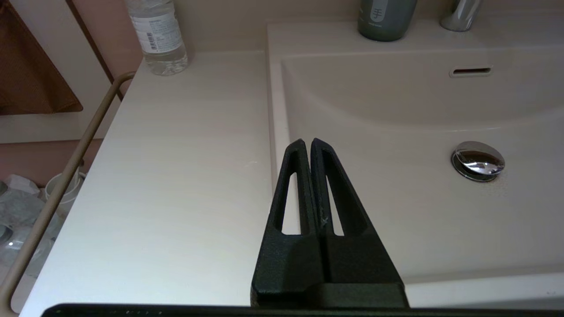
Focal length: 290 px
In this picture, how far from the camera is the spot at x=34, y=103? In inches, please. Round it. Digits only. -> 21
Give the depth of the spot at x=244, y=293 relative to the camera. In inches, please. Round it. Digits only. -> 10
How far away from the viewer does the spot at x=485, y=244 sit? In inches, please. Round it. Digits only. -> 14
Say how far the spot at x=34, y=103 is from the spot at x=450, y=103. In inches, please. Round it. Digits only. -> 30
From the camera's point of view, is the spot at x=190, y=96 more than 7.1 inches away? -> Yes.
Based on this photo, what's the distance between the spot at x=190, y=96 and the spot at x=244, y=293? In inches, please. Round it. Digits only. -> 12
Depth to the spot at x=515, y=221, please. In inches, please. Round it. Digits only. -> 14
How far is the spot at x=429, y=50 from me, looking through this camera? In inches, please. Round it. Digits only. -> 16
